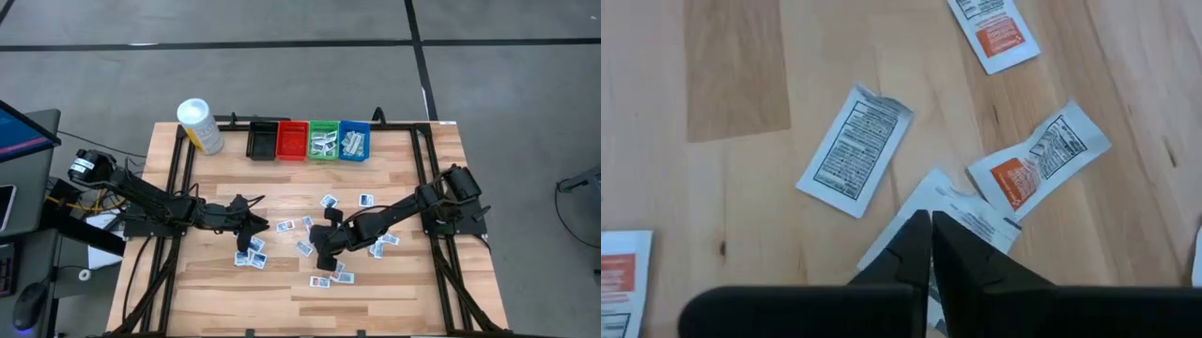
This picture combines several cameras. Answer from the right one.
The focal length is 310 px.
the printed packet at x=856, y=149 grip opening	1.3 inches
the printed packet at x=856, y=149 len	2.2 inches
spatial distance the white packet at x=961, y=211 to the printed packet at x=856, y=149	2.2 inches
